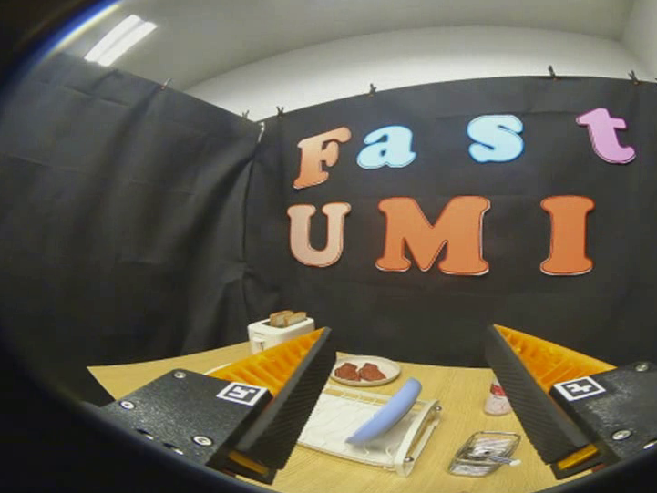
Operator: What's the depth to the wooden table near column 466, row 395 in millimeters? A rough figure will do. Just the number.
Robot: 599
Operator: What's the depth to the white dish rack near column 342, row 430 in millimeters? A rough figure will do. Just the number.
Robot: 490
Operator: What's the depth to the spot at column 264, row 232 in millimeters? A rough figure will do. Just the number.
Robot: 1235
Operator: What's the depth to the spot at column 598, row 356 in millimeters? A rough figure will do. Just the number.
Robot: 547
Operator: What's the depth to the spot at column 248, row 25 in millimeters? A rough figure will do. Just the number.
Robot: 1282
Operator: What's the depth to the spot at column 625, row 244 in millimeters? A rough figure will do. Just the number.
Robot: 523
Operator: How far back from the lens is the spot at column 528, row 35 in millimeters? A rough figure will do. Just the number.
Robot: 860
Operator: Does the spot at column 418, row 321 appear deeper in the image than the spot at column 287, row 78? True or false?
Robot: False
